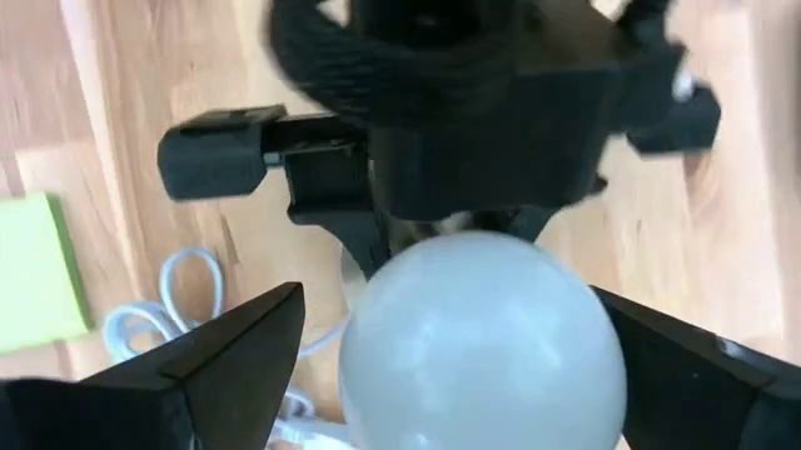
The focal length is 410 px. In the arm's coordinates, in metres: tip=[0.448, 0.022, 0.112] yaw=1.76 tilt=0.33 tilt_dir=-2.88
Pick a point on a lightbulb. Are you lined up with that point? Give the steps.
Lightbulb: pixel (482, 368)
Going straight down, the gripper lands at: (442, 296)
Error right in the picture: about 0.005 m
Error up in the picture: about -0.005 m
Picture right, in the arm's axes = (cos(yaw), sin(yaw)) = (cos(1.76), sin(1.76)) = (-0.188, 0.982)
Picture up, in the arm's axes = (-sin(yaw), cos(yaw)) = (-0.982, -0.188)
Move = error right * picture right + error up * picture up = 0.005 * (-0.188, 0.982) + (-0.005) * (-0.982, -0.188) = (0.004, 0.006) m
Target = tip + move = (0.448, 0.022) + (0.004, 0.006) = (0.452, 0.028) m
Length of the move = sqrt(0.004^2 + 0.006^2) = 0.007 m
Lined up (within 0.02 m)? 0.007 < 0.02, so yes
